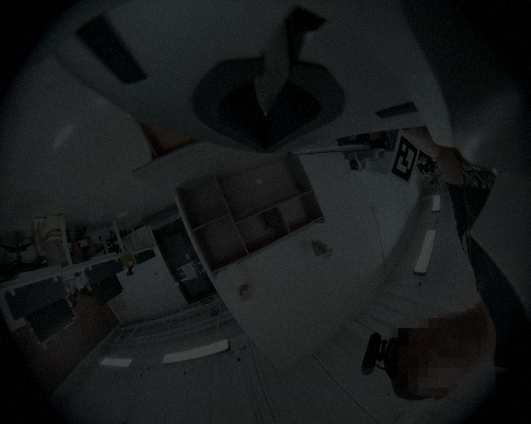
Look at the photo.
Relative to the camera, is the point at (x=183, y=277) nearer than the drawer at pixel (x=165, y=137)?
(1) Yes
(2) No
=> (2) No
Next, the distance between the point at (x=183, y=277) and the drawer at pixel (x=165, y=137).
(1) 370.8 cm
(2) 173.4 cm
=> (1) 370.8 cm
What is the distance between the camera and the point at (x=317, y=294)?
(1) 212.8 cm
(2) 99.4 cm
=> (2) 99.4 cm
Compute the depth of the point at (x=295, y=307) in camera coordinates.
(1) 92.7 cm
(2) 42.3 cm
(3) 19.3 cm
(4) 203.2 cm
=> (1) 92.7 cm
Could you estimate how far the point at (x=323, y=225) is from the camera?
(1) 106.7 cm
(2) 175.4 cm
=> (1) 106.7 cm
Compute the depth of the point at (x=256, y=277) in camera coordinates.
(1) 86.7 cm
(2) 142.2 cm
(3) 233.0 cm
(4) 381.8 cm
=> (1) 86.7 cm
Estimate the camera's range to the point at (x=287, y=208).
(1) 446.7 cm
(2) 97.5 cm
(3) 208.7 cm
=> (2) 97.5 cm
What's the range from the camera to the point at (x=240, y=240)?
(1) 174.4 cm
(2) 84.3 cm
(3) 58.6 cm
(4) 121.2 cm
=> (2) 84.3 cm
